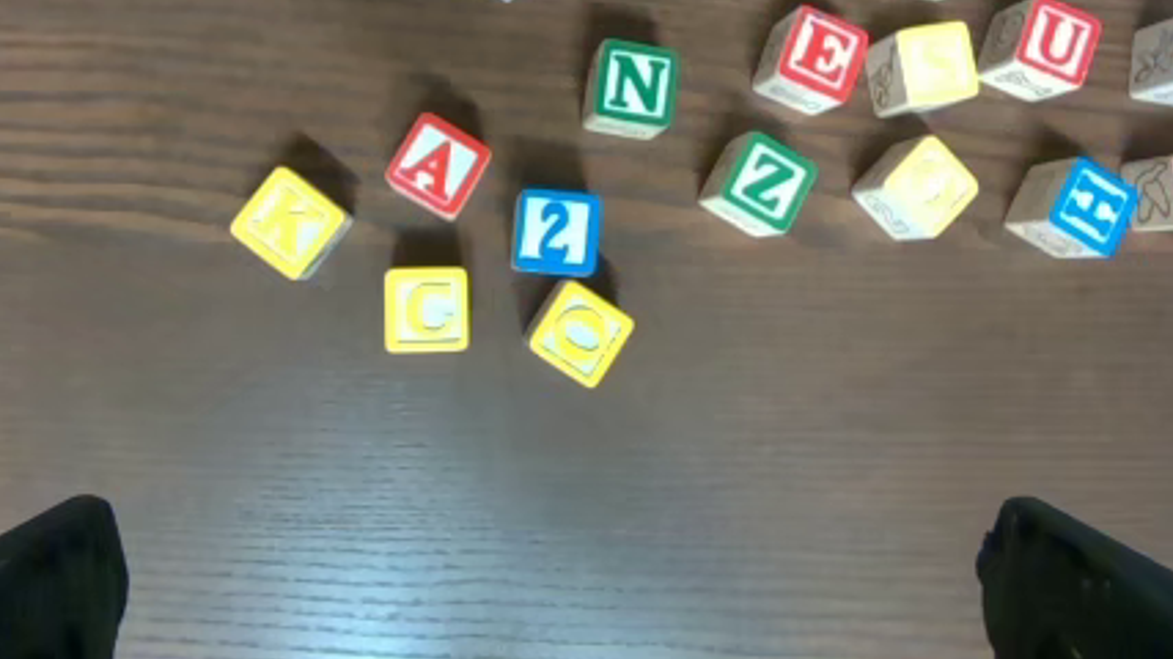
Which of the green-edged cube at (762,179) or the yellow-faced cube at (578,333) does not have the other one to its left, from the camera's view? the yellow-faced cube
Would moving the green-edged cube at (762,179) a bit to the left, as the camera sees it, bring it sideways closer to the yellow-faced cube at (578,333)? yes
